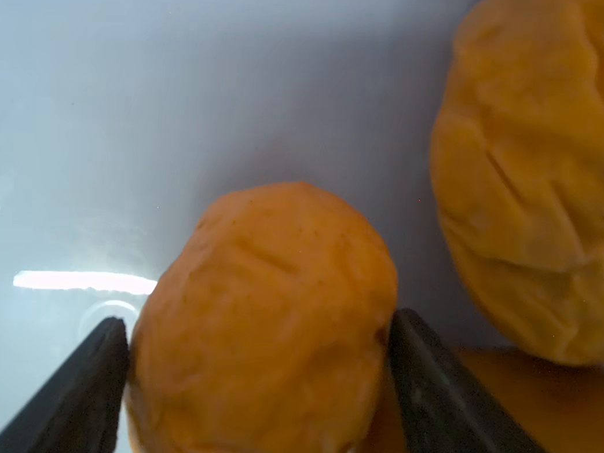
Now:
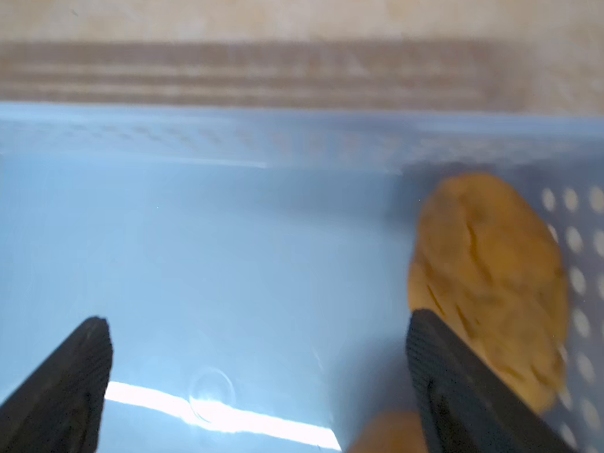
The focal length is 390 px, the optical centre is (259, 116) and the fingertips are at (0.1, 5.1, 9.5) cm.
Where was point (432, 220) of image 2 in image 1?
[500, 36]
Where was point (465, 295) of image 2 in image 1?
[580, 167]
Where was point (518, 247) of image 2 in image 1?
out of view
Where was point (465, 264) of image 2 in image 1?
[586, 107]
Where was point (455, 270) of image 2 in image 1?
[559, 119]
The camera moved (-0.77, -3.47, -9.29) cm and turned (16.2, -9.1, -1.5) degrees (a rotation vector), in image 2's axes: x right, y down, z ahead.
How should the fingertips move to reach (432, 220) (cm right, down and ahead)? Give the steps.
In image 1: (500, 36)
Lens distortion: small
With the camera's turn undone = (500, 36) rotated by (-16.2, 9.1, 1.5) degrees = (592, 153)
Disparity in x = 592 − 432 = 160 px
Pixels from centre = 592 − 259 = 333 px
Depth = (focal length × move right − pixels from centre × move ahead) / disparity = (390 × (-0.77) − 333 × (-9.29)) / 160 = (-300.3 − (-3093.57)) / 160 = 2793.27 / 160 = 17.5 cm
Right of the camera ≈ 7.8 cm
Down from the camera ≈ 4.4 cm
Offset = (right, down, depth) − fingertips = (7.8, 4.4, 17.5) − (0.1, 5.1, 9.5) = (7.7, -0.7, 8.0) cm
Between the fingers? no
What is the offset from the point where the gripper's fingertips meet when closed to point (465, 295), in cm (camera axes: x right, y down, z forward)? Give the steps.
In image 1: (580, 167)
Lens distortion: small
With the camera's turn undone = (580, 167) rotated by (-16.2, 9.1, 1.5) degrees = (738, 320)
Disparity in x = 738 − 465 = 273 px
Pixels from centre = 738 − 259 = 479 px
Depth = (focal length × move right − pixels from centre × move ahead) / disparity = (390 × (-0.77) − 479 × (-9.29)) / 273 = (-300.3 − (-4449.91)) / 273 = 4149.61 / 273 = 15.2 cm
Right of the camera ≈ 8.1 cm
Down from the camera ≈ 6.6 cm
Offset = (right, down, depth) − fingertips = (8.1, 6.6, 15.2) − (0.1, 5.1, 9.5) = (8.0, 1.5, 5.7) cm
Between the fingers? no
